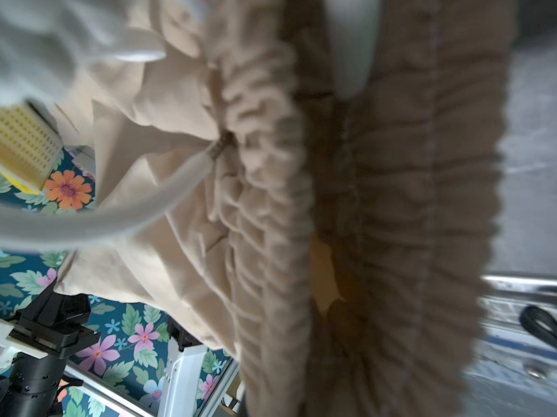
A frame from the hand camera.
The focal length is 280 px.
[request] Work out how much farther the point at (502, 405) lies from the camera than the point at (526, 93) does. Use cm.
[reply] 17.5 cm.
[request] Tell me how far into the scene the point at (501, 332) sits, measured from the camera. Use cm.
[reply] 15.3 cm.
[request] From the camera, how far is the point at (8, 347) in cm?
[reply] 30.2 cm.
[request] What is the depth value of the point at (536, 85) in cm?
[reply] 6.4 cm.
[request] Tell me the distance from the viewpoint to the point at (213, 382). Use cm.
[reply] 82.3 cm.
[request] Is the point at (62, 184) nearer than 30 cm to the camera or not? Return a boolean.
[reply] False
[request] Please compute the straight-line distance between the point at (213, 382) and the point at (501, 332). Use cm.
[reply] 85.4 cm.
